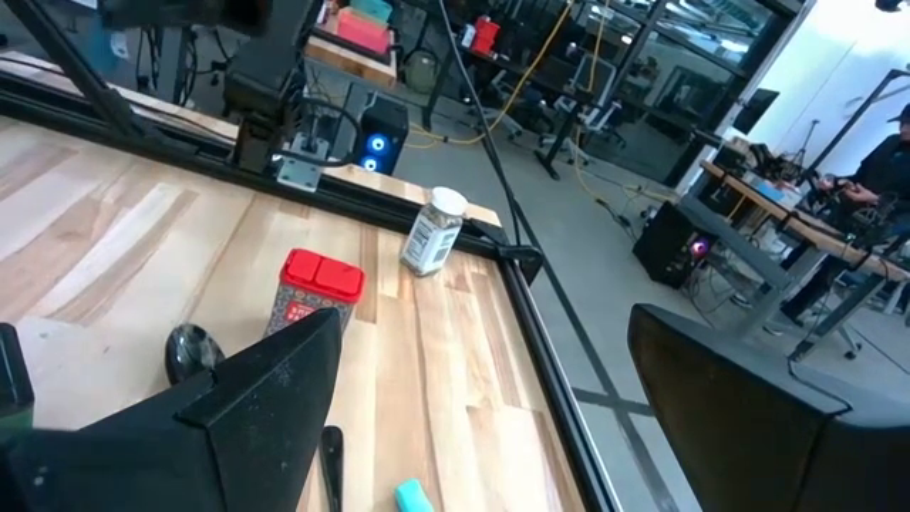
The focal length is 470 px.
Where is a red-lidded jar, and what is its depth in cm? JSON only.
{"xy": [319, 290], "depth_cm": 36.5}
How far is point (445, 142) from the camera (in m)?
4.028
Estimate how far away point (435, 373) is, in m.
0.452
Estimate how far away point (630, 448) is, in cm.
180.6
